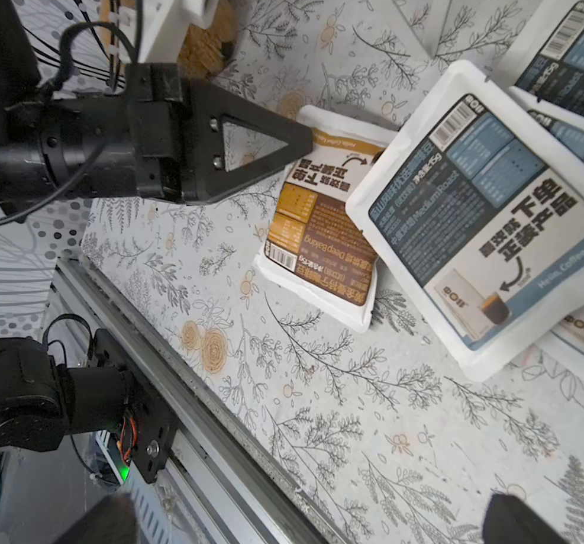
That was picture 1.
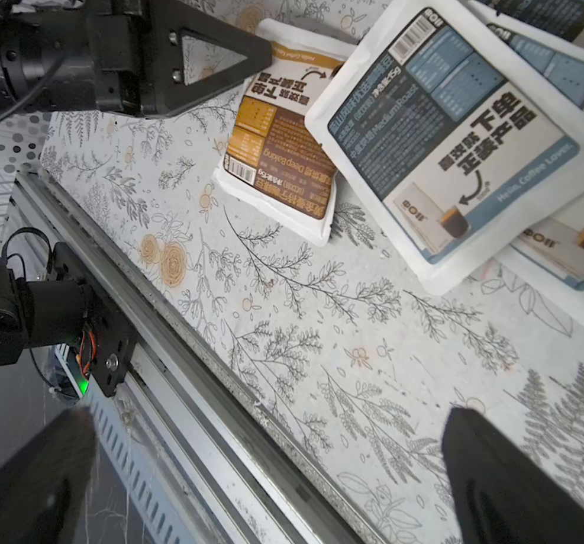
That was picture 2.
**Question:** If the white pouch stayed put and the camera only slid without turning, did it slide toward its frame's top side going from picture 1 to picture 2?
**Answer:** No.

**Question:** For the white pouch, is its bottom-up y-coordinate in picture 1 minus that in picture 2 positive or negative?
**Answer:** Negative.

